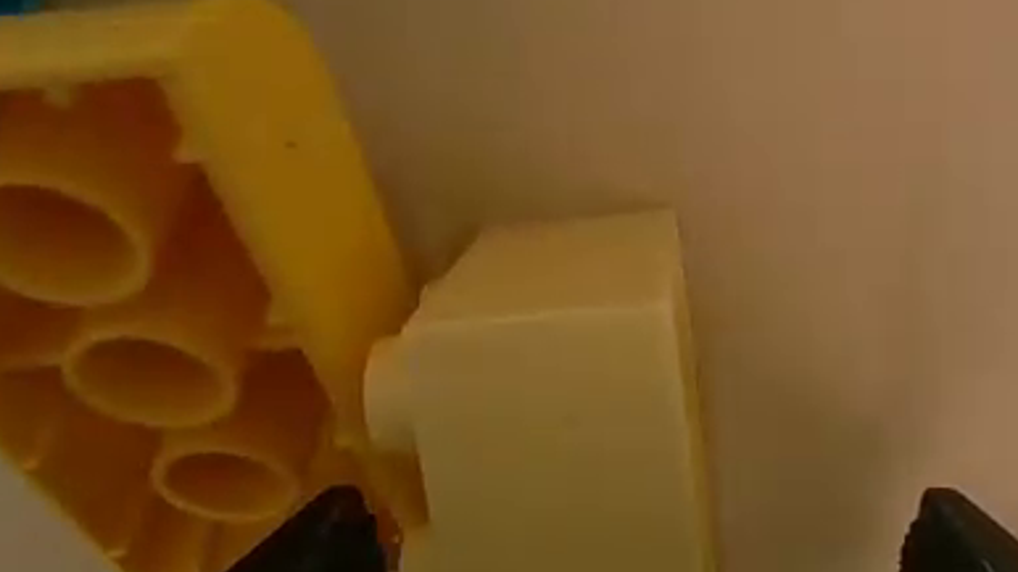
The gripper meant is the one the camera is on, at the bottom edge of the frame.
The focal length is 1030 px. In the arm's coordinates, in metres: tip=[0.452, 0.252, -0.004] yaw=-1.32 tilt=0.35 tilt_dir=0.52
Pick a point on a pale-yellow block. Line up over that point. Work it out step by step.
Pale-yellow block: pixel (570, 533)
Where the gripper would land: (637, 546)
Offset right in the picture ≈ -0.004 m
Offset up in the picture ≈ 0.008 m
Picture right, in the arm's axes = (cos(yaw), sin(yaw)) = (cos(-1.32), sin(-1.32)) = (0.248, -0.969)
Picture up, in the arm's axes = (-sin(yaw), cos(yaw)) = (0.969, 0.248)
Move = offset right * picture right + offset up * picture up = -0.004 * (0.248, -0.969) + 0.008 * (0.969, 0.248) = (0.007, 0.006) m
Target = tip + move = (0.452, 0.252) + (0.007, 0.006) = (0.459, 0.258) m
Length of the move = sqrt(0.007^2 + 0.006^2) = 0.009 m
Lined up to begin with (within 0.02 m)? 0.009 < 0.02, so yes
